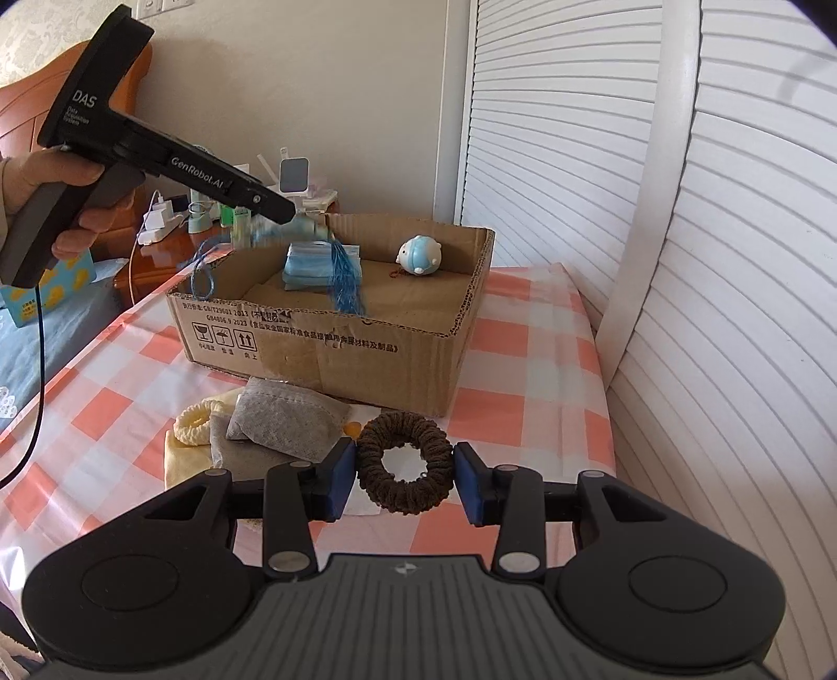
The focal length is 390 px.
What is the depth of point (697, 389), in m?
0.26
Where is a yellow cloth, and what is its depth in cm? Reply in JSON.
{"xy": [184, 461], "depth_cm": 24.2}
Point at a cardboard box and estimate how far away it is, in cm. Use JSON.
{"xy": [399, 355], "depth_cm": 26.0}
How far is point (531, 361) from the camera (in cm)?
34.9
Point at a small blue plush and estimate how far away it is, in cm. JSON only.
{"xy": [419, 256], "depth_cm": 42.7}
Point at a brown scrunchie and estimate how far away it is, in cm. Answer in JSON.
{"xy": [393, 428], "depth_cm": 14.5}
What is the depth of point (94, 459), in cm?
24.0
